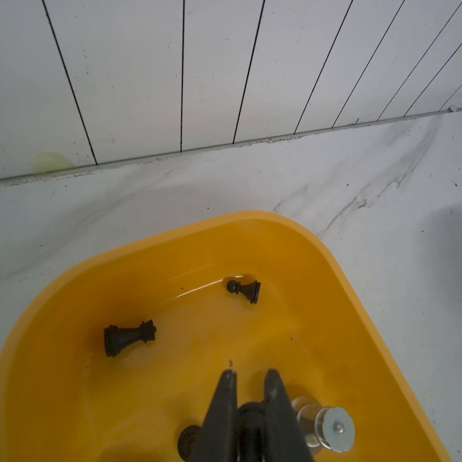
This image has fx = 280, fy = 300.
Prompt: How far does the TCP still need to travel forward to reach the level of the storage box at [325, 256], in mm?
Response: About 74 millimeters.

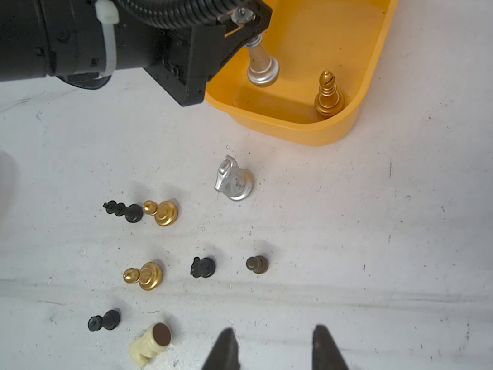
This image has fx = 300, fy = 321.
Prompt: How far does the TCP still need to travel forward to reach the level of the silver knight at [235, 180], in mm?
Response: About 188 millimeters.

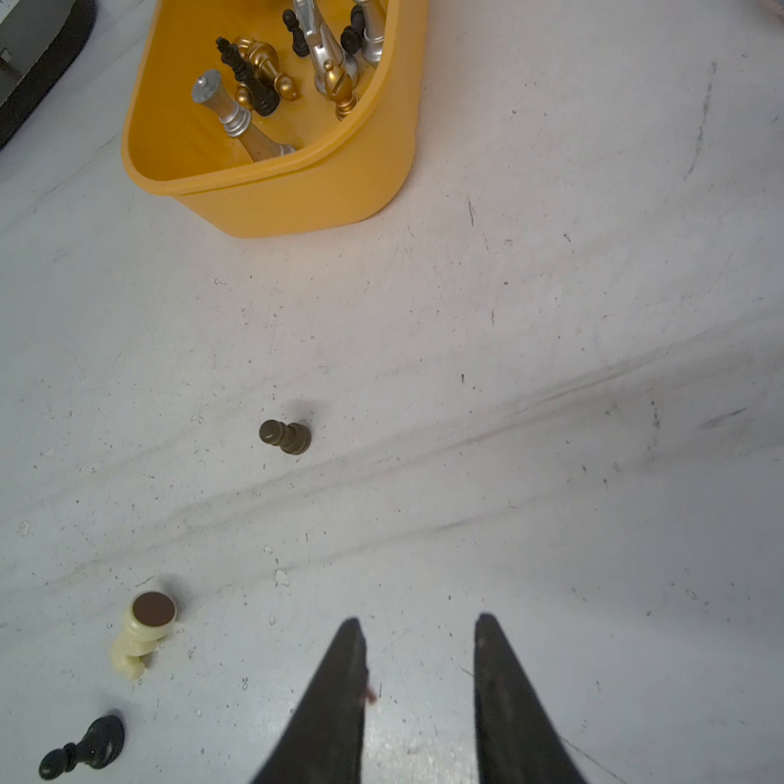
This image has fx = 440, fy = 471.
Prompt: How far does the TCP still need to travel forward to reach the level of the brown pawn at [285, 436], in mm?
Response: About 122 millimeters.

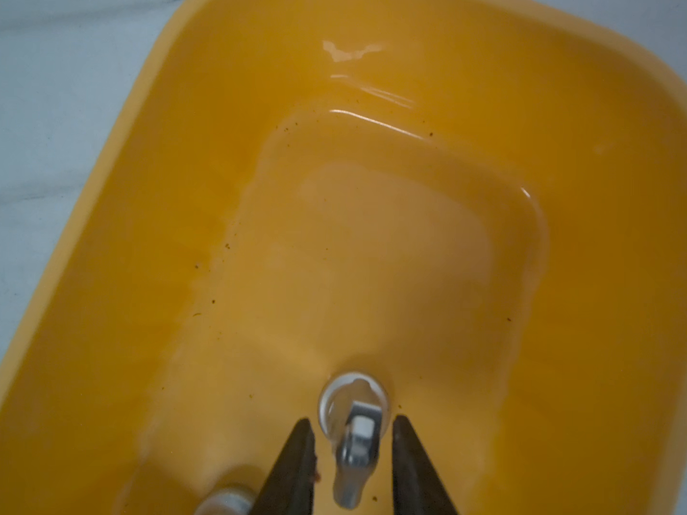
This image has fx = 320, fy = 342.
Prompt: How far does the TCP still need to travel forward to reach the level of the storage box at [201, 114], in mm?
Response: About 58 millimeters.

